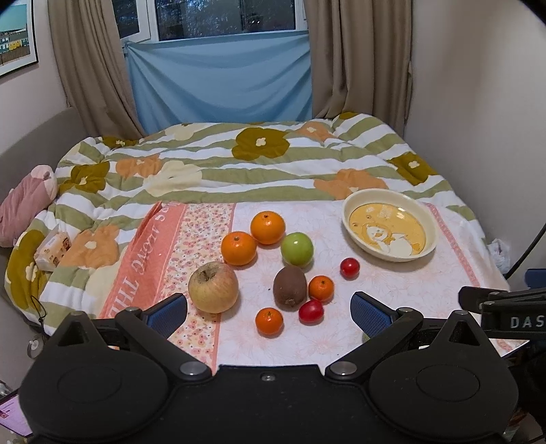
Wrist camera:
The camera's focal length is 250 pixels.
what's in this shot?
A black gripper is over a cloth-covered surface with assorted round fruit-like items and a bowl, with a window and curtains behind.
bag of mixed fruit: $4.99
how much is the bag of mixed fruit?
$4.99
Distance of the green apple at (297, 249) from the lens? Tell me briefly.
The camera is 15.1 in from the green apple at (297, 249).
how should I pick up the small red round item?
Close the jaws slowly around its middle with light force so it doesn't get squashed or roll away.
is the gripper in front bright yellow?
No, the gripper is black.
